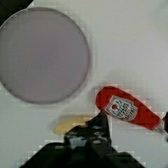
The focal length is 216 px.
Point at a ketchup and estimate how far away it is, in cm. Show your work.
Position in the image: (127, 111)
Endpoints: (125, 121), (137, 98)
Apparent size = √((137 − 125)² + (121 − 98)²) = 26 px
Actual size ≈ 6.2 cm
Depth = focal length × actual size ÷ apparent size = 216 × 6.2 ÷ 26 = 51.5 cm
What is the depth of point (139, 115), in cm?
53.2
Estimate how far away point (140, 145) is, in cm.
56.4
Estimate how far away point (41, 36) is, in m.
0.485
